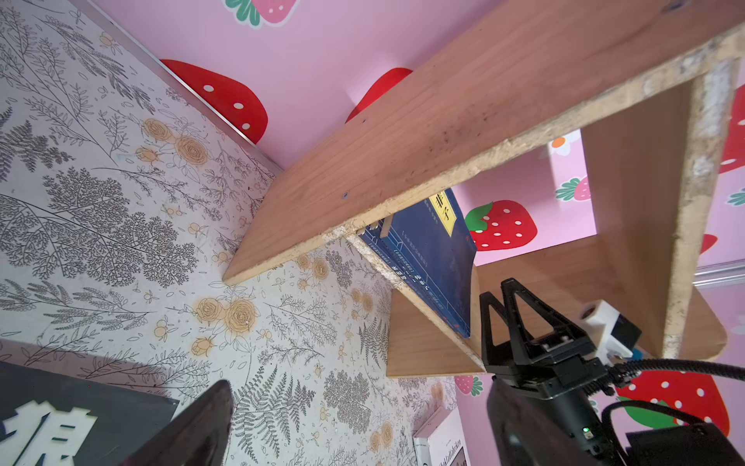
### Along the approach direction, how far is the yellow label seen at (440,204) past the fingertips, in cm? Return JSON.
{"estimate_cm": 24.1}

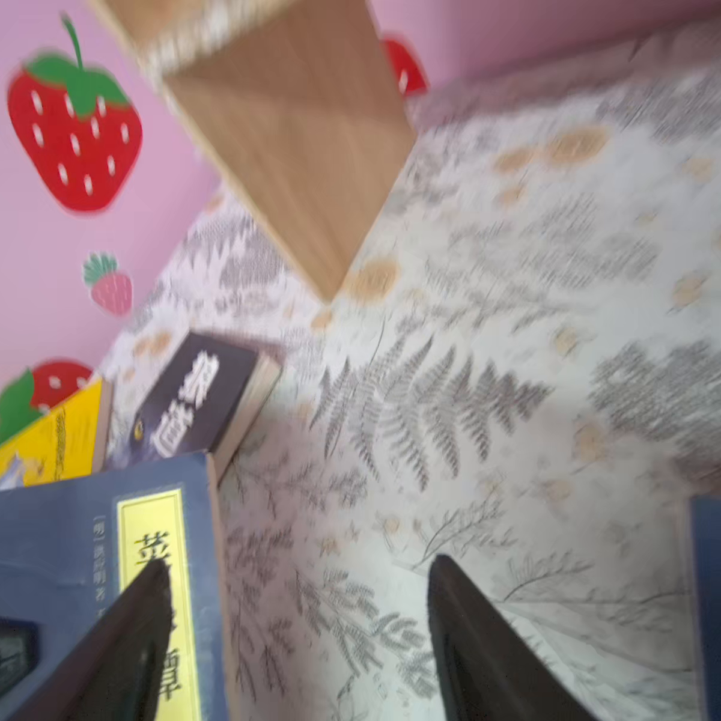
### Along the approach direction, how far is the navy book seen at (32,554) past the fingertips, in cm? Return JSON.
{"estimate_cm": 6.3}

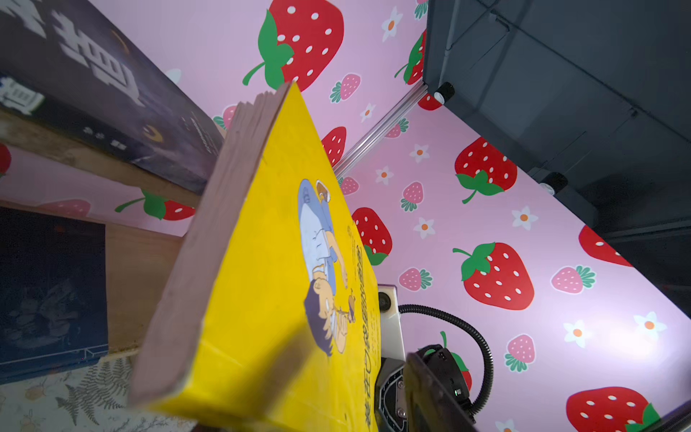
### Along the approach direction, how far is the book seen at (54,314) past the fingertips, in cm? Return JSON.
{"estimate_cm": 9.7}

